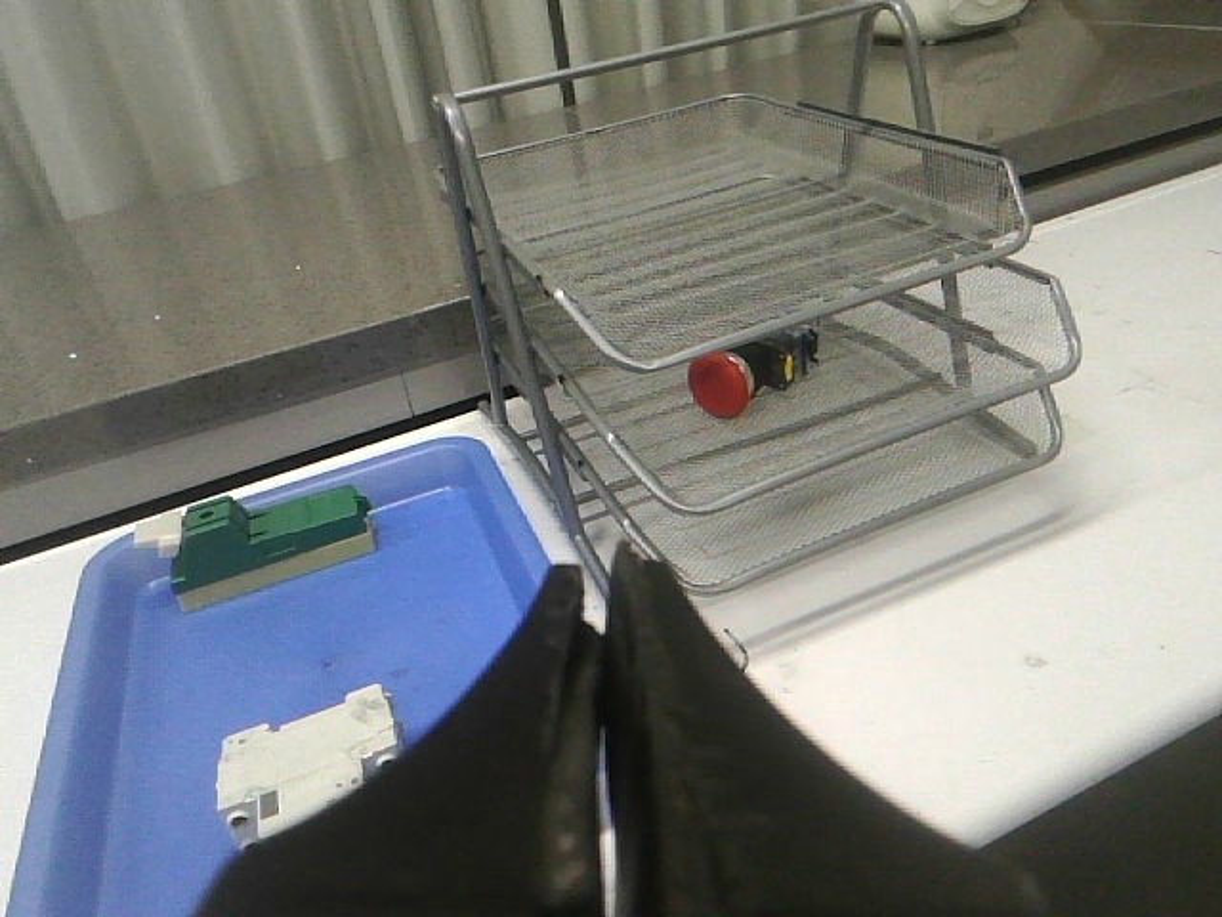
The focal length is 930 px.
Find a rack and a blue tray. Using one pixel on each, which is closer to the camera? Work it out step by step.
Rack: at (659, 239), depth ≈ 59.1 cm
Blue tray: at (125, 830), depth ≈ 43.8 cm
Depths: 43.8 < 59.1
Closer to the camera: blue tray
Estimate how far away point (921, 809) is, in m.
0.386
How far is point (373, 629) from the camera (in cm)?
53.4
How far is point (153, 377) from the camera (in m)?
0.671
